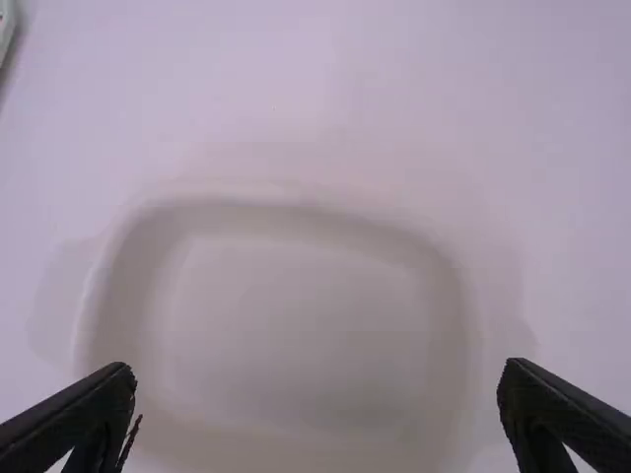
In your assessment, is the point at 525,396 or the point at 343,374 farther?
the point at 343,374

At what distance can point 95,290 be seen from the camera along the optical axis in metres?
0.187

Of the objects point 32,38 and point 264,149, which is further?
point 32,38

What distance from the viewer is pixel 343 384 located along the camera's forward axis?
21.0cm

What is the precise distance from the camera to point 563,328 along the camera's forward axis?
21.7 centimetres

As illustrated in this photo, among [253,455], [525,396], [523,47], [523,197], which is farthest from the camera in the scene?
[523,47]

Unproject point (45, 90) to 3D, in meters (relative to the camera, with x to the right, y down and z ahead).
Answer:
(-0.182, -0.101, 0.257)

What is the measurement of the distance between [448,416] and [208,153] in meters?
0.203

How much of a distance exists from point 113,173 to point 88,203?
0.024 metres

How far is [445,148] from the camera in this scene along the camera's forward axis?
0.243 m

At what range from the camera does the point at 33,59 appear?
0.860 ft

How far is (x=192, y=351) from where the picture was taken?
0.708 feet

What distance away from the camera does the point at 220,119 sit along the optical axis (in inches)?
9.84

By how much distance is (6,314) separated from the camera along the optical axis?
0.740 ft

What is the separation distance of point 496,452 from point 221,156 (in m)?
0.232

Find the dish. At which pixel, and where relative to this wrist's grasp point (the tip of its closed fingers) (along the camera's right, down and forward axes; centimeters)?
(295, 306), offset (-1.3, 0.3, 12.5)

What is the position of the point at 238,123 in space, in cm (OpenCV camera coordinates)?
(-5.1, -7.6, 24.9)

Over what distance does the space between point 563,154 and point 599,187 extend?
0.097ft
